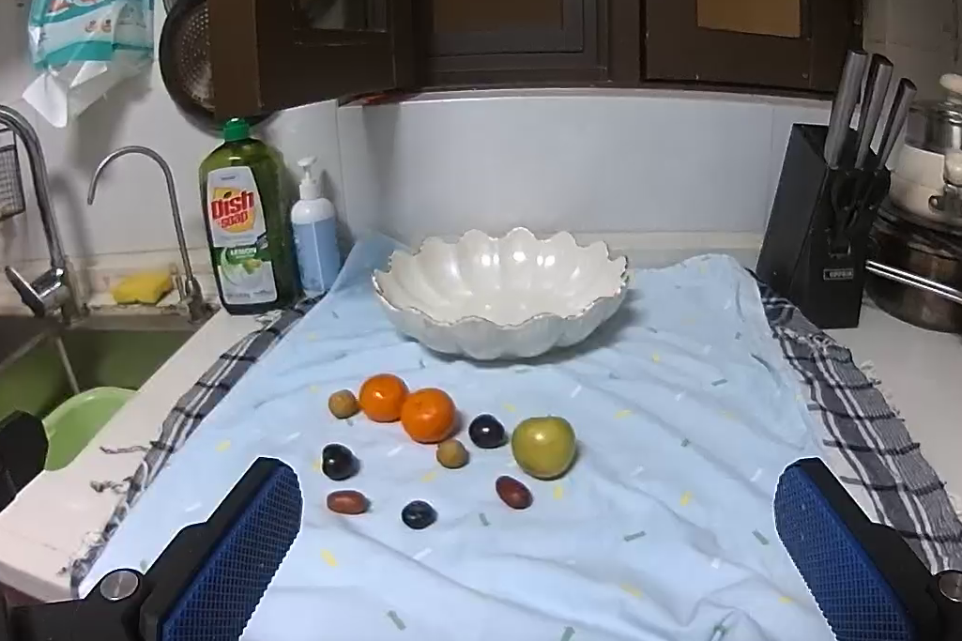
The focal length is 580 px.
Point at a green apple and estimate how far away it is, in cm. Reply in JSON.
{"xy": [542, 445], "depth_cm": 40.5}
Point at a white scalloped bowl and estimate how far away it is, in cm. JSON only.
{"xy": [481, 297], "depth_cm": 71.9}
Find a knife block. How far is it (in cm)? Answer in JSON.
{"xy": [814, 254], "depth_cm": 61.5}
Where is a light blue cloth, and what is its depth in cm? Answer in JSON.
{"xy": [642, 605], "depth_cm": 29.5}
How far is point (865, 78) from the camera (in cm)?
49.7
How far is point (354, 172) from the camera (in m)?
0.751
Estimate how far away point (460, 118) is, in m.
0.727
